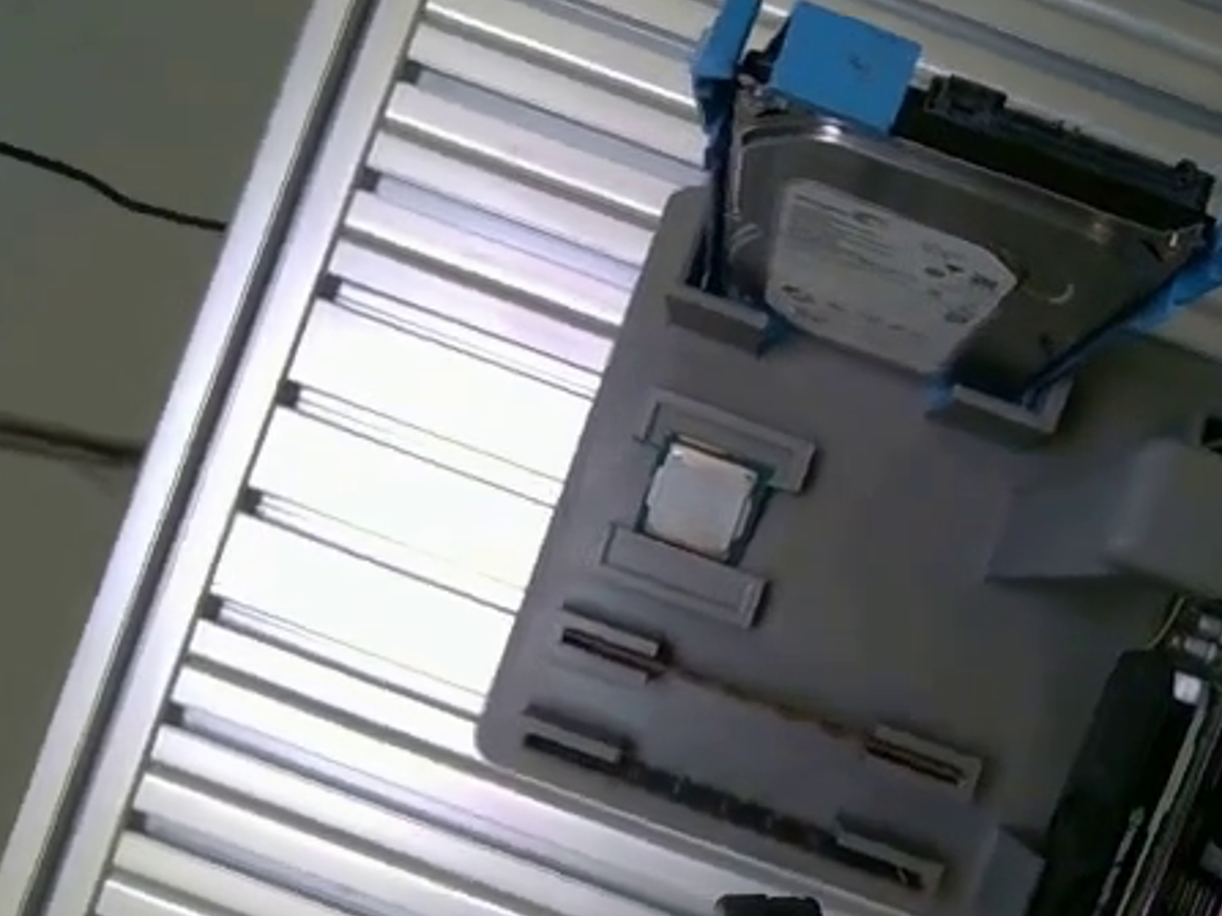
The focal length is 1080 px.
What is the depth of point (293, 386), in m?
0.370
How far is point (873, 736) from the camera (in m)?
0.349
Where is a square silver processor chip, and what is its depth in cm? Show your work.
Pixel: (701, 501)
Edge pixels: (650, 482), (750, 519)
Apparent span = sqrt((750 - 650)^2 + (519 - 482)^2) = 107 px
True span ≈ 3.5 cm
Depth = focal length * true span / apparent span = 1080 * 3.5 / 107 = 35.3 cm
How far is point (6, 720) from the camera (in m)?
1.185
